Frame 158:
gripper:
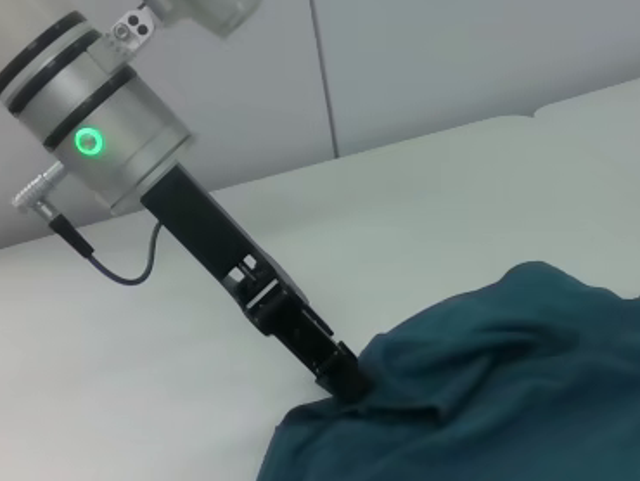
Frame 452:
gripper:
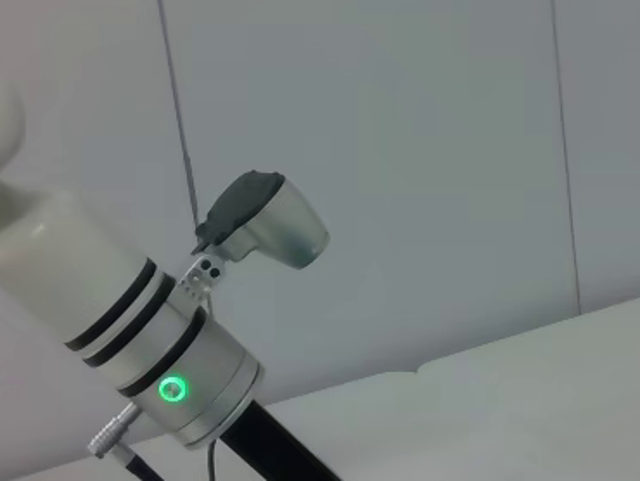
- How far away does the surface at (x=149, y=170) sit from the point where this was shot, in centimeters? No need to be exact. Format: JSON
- {"value_cm": 88}
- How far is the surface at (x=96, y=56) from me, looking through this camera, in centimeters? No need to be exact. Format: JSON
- {"value_cm": 85}
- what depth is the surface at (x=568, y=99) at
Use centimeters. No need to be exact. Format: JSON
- {"value_cm": 103}
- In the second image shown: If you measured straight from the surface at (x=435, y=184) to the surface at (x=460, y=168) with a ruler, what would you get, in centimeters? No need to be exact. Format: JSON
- {"value_cm": 3}
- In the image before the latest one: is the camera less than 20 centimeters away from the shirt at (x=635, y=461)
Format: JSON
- {"value": false}
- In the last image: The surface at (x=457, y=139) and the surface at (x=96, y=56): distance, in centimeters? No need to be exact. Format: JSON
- {"value_cm": 34}
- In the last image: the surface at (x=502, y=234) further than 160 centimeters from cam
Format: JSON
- {"value": false}
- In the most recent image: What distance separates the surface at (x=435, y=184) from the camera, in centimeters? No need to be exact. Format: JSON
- {"value_cm": 99}
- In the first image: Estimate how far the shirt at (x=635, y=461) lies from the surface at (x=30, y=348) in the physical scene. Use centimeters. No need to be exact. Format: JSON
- {"value_cm": 39}
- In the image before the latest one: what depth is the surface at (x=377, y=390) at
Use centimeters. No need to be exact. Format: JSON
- {"value_cm": 54}
